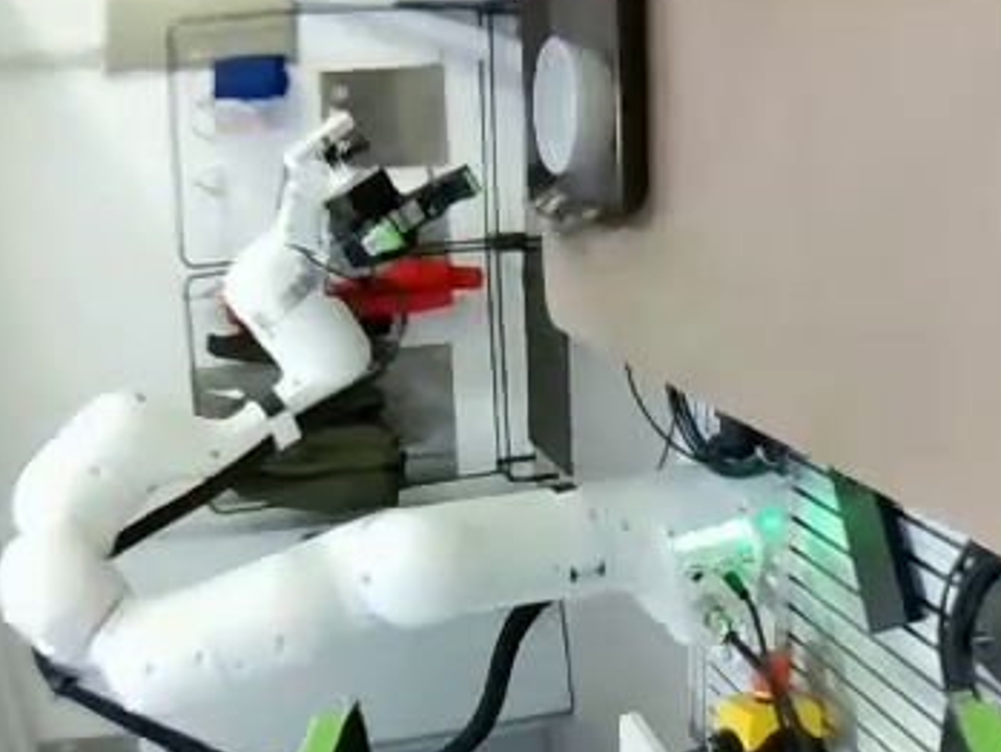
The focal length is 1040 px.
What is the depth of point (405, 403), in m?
3.925
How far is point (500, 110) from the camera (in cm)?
421.1
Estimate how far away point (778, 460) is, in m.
0.945
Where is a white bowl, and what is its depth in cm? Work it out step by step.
Location: (575, 84)
Edge pixels: (573, 44), (573, 170)
Apparent span = 170 - 44 = 126 px
Physical span ~ 10.4 cm
Distance = focal length * physical span / apparent span = 1040 * 10.4 / 126 = 85.8 cm
